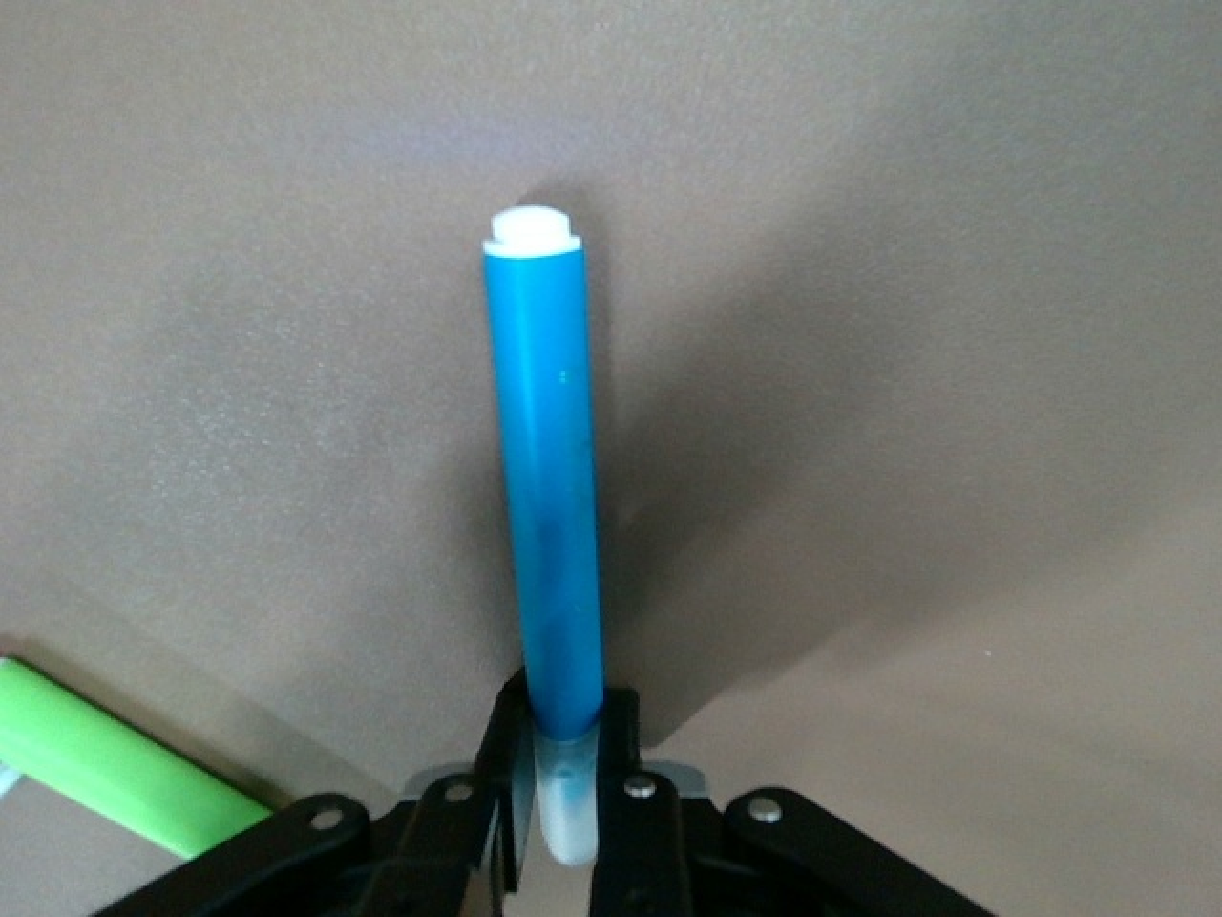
the blue marker range from camera	12 centimetres
